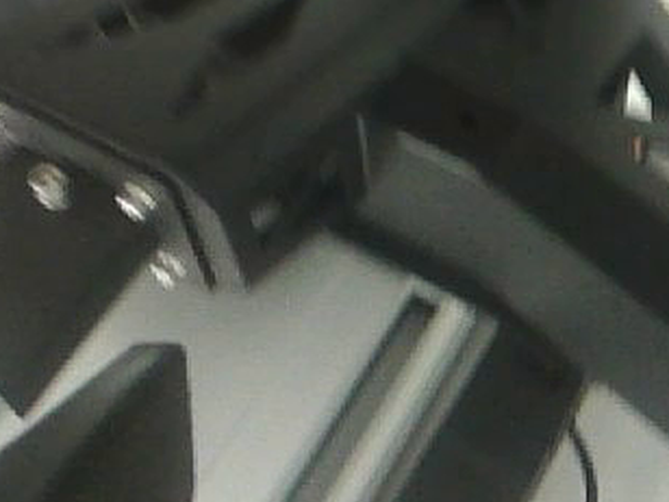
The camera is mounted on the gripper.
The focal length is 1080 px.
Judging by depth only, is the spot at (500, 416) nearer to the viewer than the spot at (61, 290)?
No.
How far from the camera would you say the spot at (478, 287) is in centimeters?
Around 32.3 cm.
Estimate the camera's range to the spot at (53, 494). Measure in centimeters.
Around 9.2 cm.
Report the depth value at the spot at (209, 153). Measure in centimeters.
Around 26.4 cm.
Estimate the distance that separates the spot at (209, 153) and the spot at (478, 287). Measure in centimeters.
Around 9.9 cm.
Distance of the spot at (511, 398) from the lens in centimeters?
Around 35.1 cm.
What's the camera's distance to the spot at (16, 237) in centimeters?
Around 26.6 cm.
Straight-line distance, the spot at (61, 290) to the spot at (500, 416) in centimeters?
Around 14.9 cm.
